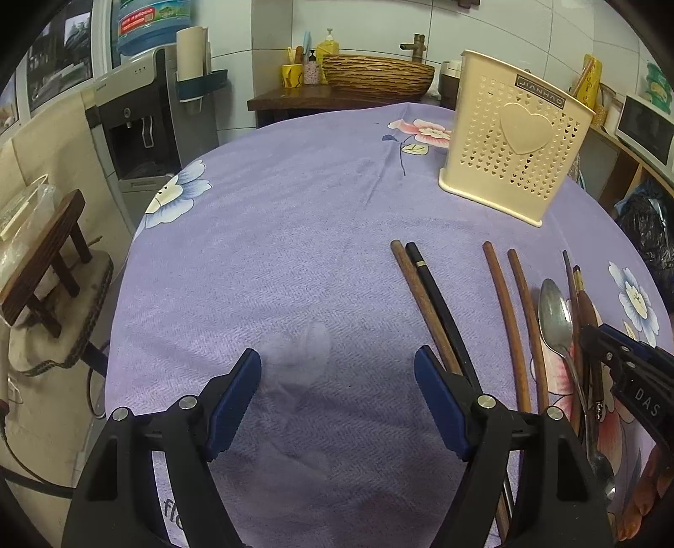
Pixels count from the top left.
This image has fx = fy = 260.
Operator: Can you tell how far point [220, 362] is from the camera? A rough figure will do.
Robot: about 120mm
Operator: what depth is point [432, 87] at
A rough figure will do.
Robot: about 806mm
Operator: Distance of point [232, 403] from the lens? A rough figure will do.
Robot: about 83mm
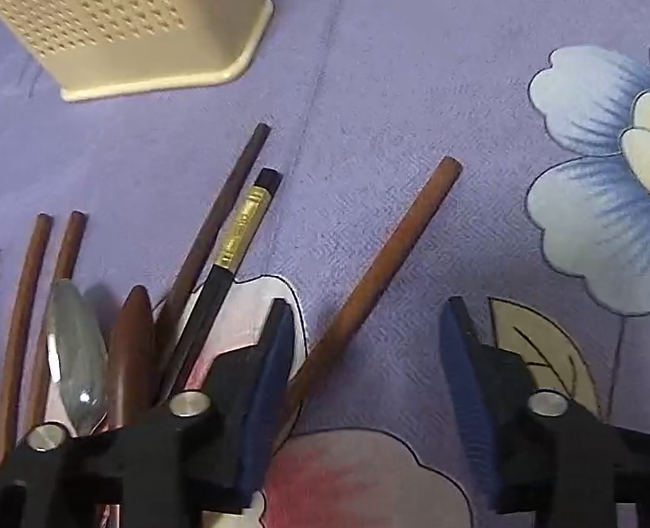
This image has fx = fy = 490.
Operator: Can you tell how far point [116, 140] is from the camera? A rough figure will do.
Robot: about 220mm
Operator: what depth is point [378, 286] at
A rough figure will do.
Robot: about 148mm
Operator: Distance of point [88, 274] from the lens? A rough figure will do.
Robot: about 189mm
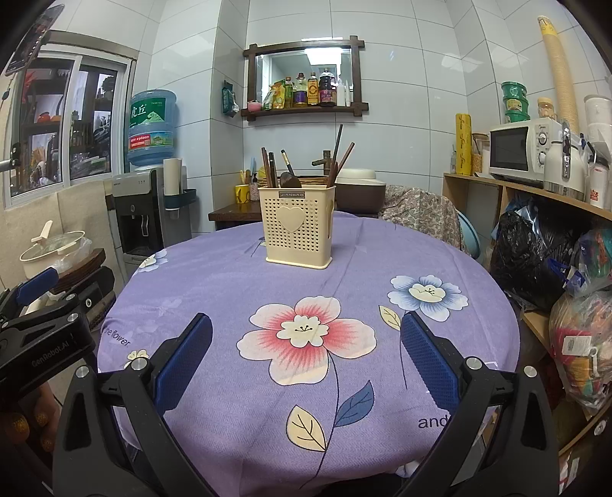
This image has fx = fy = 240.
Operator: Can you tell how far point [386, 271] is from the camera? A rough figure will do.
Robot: about 433mm
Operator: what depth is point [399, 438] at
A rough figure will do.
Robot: about 132mm
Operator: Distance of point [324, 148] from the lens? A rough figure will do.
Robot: about 1322mm
